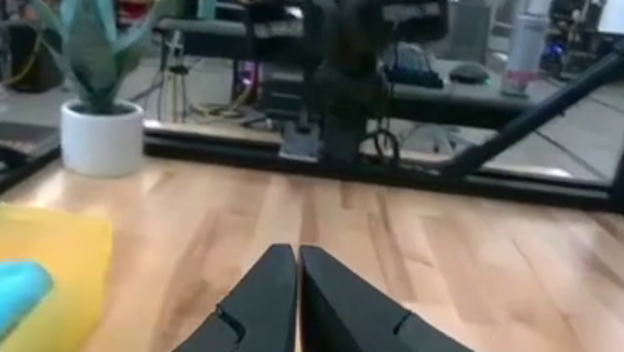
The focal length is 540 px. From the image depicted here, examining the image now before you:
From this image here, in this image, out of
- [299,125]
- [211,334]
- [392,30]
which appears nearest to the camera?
[211,334]

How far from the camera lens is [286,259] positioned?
3.83 inches

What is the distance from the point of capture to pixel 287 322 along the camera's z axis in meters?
0.072

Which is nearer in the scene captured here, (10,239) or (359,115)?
(10,239)

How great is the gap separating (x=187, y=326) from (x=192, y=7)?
81.1 cm

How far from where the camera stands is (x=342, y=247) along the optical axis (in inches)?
20.74

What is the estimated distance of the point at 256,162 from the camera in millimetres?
716

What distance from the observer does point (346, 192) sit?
67.3 cm

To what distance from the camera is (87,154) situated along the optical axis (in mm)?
611

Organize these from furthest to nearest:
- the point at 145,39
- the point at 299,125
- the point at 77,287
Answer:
the point at 299,125, the point at 145,39, the point at 77,287

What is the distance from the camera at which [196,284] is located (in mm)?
430

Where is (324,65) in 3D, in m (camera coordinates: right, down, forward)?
(0.013, -0.134, 0.666)

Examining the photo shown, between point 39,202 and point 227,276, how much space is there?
0.231 m

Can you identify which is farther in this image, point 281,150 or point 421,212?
point 281,150

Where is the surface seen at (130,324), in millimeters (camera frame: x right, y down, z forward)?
(-128, 105, 368)

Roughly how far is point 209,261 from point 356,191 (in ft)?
0.869

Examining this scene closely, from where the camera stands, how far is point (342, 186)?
691 mm

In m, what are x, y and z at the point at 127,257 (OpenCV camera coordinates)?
(-0.159, 0.071, 0.451)

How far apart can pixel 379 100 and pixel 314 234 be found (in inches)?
8.70

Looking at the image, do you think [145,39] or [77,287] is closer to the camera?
[77,287]

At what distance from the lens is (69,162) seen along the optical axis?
624 millimetres

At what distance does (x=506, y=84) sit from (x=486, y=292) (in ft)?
2.534

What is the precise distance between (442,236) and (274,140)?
295mm
